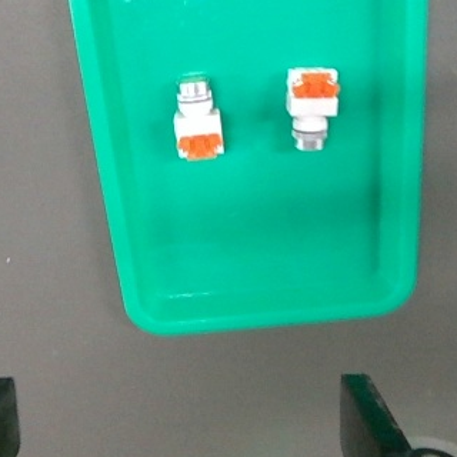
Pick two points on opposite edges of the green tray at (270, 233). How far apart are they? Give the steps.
Real span ≈ 26.4 cm
Edge pixels: (94, 146), (423, 111)
Apparent span = √((423 − 94)² + (146 − 111)²) = 331 px
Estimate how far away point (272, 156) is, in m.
0.48
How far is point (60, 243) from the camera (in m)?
0.51
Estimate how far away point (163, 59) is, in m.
0.45
